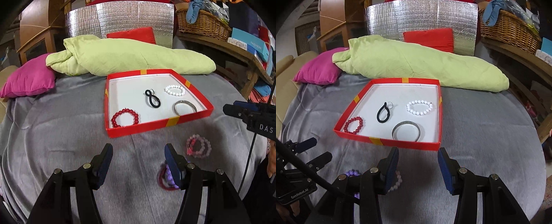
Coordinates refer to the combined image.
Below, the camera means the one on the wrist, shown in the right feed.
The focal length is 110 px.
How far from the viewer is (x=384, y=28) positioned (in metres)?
0.771

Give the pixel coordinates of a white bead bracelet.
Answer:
(419, 107)

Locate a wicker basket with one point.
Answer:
[508,30]

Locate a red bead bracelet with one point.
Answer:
(354, 125)

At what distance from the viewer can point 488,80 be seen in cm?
34.3

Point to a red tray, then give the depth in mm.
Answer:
(388, 142), 210 mm

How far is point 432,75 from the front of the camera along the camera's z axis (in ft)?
1.293

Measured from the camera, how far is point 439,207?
126mm

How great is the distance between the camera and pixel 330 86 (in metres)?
0.527

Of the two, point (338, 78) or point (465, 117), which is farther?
point (338, 78)

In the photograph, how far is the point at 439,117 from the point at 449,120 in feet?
0.109

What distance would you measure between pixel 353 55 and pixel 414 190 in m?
0.552

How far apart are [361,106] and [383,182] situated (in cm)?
31.5

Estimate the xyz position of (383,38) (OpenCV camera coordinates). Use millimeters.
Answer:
(-185, -439, 532)

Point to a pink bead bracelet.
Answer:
(397,182)

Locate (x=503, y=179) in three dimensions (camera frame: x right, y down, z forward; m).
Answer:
(0.187, 0.136, 0.139)

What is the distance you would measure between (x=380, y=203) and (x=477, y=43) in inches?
45.93

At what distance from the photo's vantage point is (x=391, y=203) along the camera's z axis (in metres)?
0.136

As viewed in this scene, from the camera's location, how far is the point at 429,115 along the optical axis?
0.927ft

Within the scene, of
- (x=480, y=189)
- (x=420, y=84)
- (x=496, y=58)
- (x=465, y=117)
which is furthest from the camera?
(x=496, y=58)

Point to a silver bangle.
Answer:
[406,131]

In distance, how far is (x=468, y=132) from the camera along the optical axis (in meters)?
0.242

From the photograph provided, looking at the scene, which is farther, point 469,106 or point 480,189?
point 469,106
